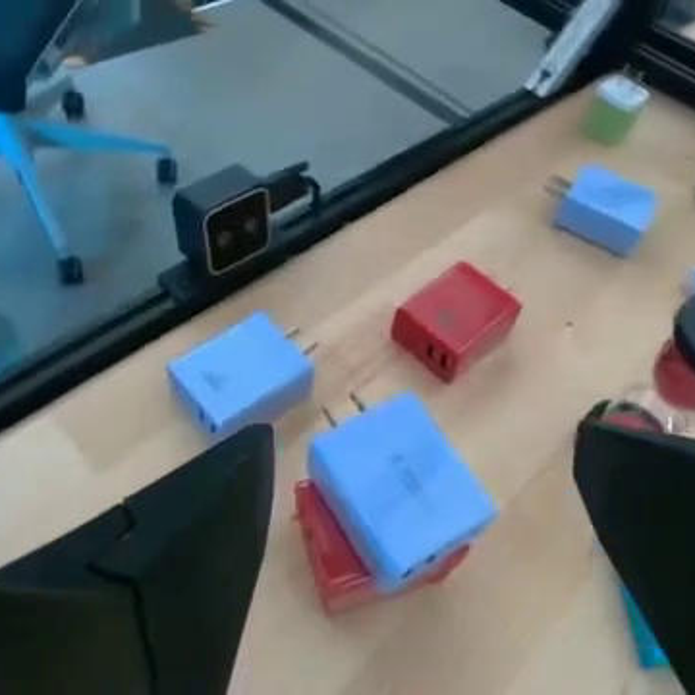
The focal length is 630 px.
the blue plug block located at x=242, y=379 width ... 6 cm
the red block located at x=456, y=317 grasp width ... 6 cm
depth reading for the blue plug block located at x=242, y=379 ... 29 cm
